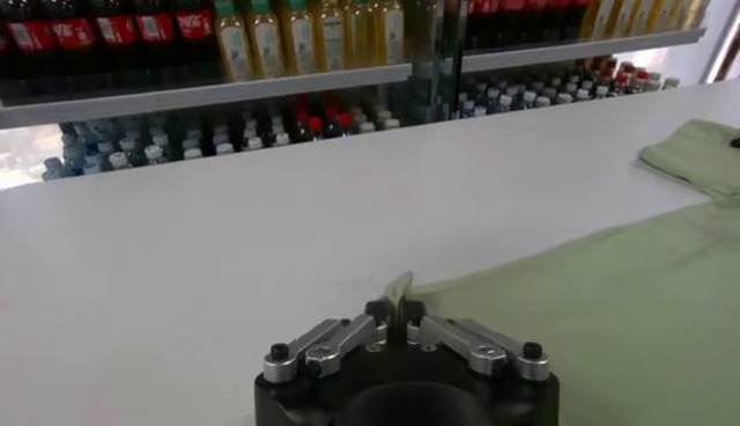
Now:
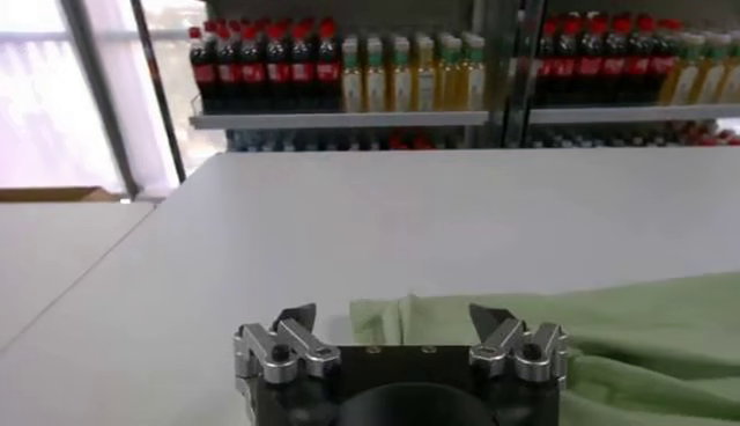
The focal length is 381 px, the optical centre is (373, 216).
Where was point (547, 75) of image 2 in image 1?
[472, 14]
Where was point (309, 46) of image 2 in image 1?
out of view
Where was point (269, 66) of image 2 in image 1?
[101, 22]
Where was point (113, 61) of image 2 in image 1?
out of view
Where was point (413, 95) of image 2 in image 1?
[317, 50]
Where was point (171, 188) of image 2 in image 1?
out of view
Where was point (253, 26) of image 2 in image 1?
out of view
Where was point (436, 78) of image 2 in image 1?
[344, 24]
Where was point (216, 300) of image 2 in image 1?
out of view
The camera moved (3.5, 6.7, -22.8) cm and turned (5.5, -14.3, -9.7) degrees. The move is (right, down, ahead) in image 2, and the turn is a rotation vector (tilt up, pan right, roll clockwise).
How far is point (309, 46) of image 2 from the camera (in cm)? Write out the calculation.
In image 1: out of view, so can't triangulate
Estimated depth ~ 106.1 cm
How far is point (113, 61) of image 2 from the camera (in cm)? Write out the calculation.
In image 1: out of view, so can't triangulate
Estimated depth ~ 162.6 cm
